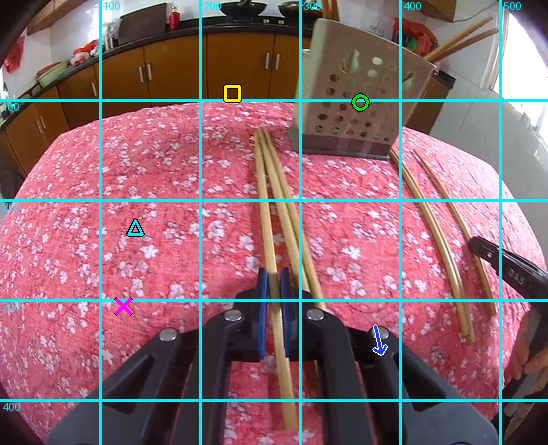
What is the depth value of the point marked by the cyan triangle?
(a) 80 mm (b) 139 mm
b
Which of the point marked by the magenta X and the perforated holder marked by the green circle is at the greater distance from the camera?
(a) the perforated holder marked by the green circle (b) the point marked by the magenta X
a
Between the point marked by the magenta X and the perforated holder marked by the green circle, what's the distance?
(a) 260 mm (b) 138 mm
a
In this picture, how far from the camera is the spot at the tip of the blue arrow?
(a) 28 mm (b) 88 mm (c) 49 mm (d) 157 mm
c
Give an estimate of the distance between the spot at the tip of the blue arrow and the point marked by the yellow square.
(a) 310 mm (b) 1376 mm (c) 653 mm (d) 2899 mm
b
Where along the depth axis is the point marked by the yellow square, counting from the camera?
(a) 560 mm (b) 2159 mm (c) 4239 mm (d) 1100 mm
d
